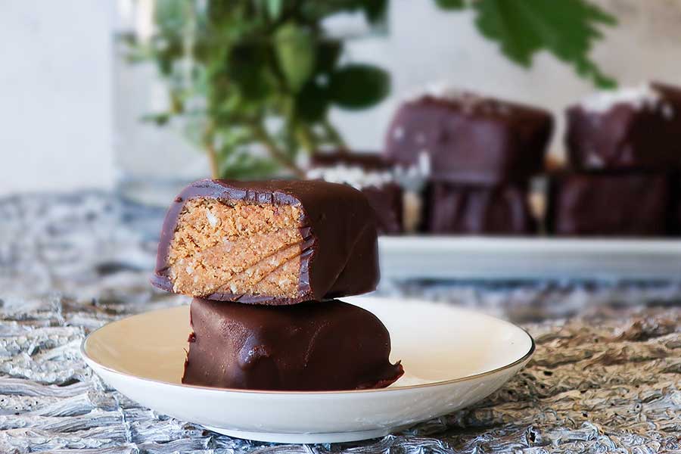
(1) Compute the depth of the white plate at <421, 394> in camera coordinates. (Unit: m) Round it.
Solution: 0.36 meters
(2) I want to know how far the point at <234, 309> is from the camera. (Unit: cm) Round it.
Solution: 40 centimeters
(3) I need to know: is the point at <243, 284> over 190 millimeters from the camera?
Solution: yes
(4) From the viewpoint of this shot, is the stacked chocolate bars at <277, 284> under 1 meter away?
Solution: yes
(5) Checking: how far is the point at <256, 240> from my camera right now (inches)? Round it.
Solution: 16 inches
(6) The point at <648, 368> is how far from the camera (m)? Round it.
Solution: 0.44 meters
